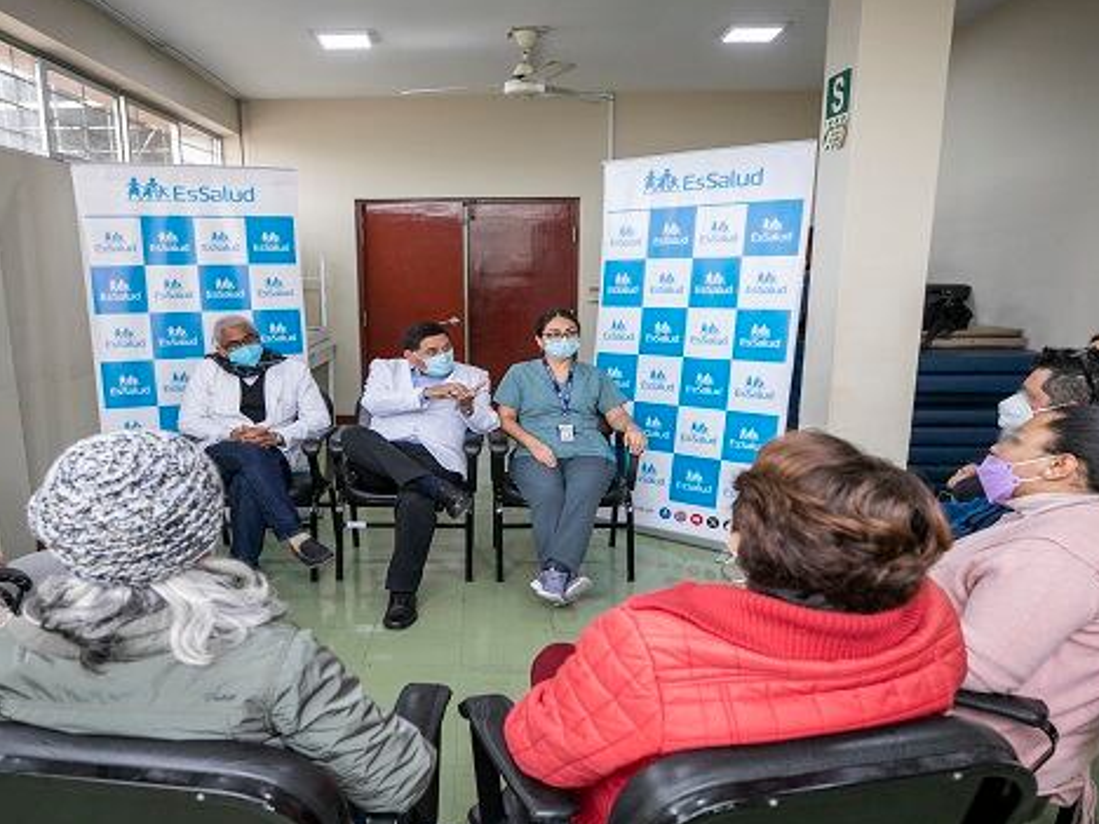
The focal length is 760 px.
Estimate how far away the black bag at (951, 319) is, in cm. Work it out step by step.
Edges: (929, 283), (929, 346)
True span: about 34.9 cm
Span in the image = 346 - 283 = 63 px
Distance = focal length * true span / span in the image = 760 * 34.9 / 63 = 421.0 cm
